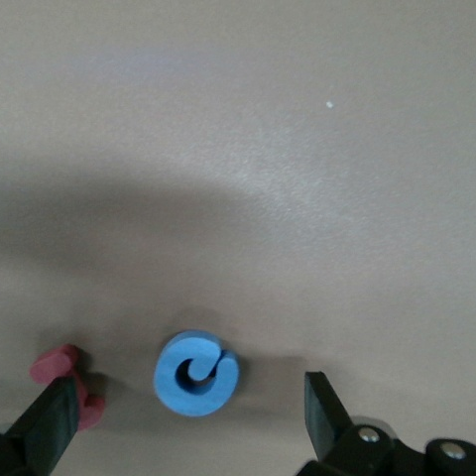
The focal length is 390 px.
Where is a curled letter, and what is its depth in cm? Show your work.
Pixel: (196, 373)
Opposite edges: (164, 346), (225, 403)
Size in the image = sqrt((225 - 164)**2 + (403 - 346)**2) = 83 px
Real size ~ 3.2 cm
Distance from the camera = focal length * real size / size in the image = 390 * 3.2 / 83 = 15.0 cm
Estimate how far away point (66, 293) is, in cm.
14.5
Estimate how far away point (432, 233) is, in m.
0.153
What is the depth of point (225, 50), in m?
0.138
